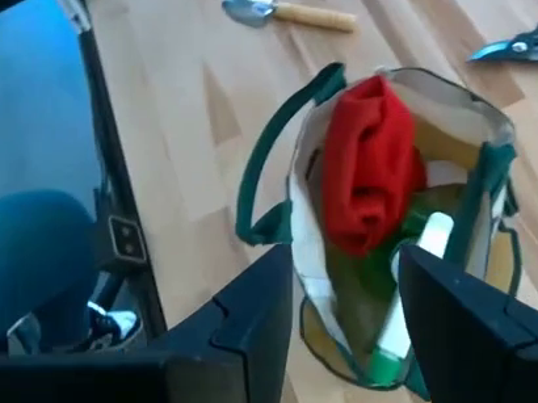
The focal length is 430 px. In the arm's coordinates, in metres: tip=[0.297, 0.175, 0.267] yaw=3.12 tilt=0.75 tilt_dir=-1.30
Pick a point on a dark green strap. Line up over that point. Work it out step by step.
Dark green strap: pixel (270, 230)
Going straight down, the gripper lands at: (409, 317)
Gap right in the picture ≈ -0.075 m
Gap up in the picture ≈ 0.045 m
Picture right, in the arm's axes = (cos(yaw), sin(yaw)) = (cos(3.12), sin(3.12)) = (-1.000, 0.022)
Picture up, in the arm's axes = (-sin(yaw), cos(yaw)) = (-0.022, -1.000)
Move = gap right × picture right + gap up × picture up = -0.075 × (-1.000, 0.022) + 0.045 × (-0.022, -1.000) = (0.074, -0.047) m
Goal = tip + move = (0.297, 0.175) + (0.074, -0.047) = (0.371, 0.128) m
Length of the move = √(0.074² + (-0.047)²) = 0.088 m
Lined up to begin with (within 0.02 m)? 0.088 ≥ 0.02, so no
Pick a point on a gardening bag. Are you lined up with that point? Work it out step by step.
Gardening bag: pixel (463, 127)
Going straight down, the gripper lands at: (409, 317)
Gap right in the picture ≈ 0.051 m
Gap up in the picture ≈ 0.121 m
Picture right, in the arm's axes = (cos(yaw), sin(yaw)) = (cos(3.12), sin(3.12)) = (-1.000, 0.022)
Picture up, in the arm's axes = (-sin(yaw), cos(yaw)) = (-0.022, -1.000)
Move = gap right × picture right + gap up × picture up = 0.051 × (-1.000, 0.022) + 0.121 × (-0.022, -1.000) = (-0.054, -0.120) m
Goal = tip + move = (0.297, 0.175) + (-0.054, -0.120) = (0.243, 0.055) m
Length of the move = √((-0.054)² + (-0.120)²) = 0.132 m
Lined up (within 0.02 m)? 0.132 ≥ 0.02, so no
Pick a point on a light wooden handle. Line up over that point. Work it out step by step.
Light wooden handle: pixel (314, 16)
Going straight down, the gripper lands at: (409, 317)
Gap right in the picture ≈ -0.080 m
Gap up in the picture ≈ 0.321 m
Picture right, in the arm's axes = (cos(yaw), sin(yaw)) = (cos(3.12), sin(3.12)) = (-1.000, 0.022)
Picture up, in the arm's axes = (-sin(yaw), cos(yaw)) = (-0.022, -1.000)
Move = gap right × picture right + gap up × picture up = -0.080 × (-1.000, 0.022) + 0.321 × (-0.022, -1.000) = (0.073, -0.323) m
Goal = tip + move = (0.297, 0.175) + (0.073, -0.323) = (0.370, -0.148) m
Length of the move = √(0.073² + (-0.323)²) = 0.331 m
Lined up to begin with (within 0.02 m)? 0.331 ≥ 0.02, so no
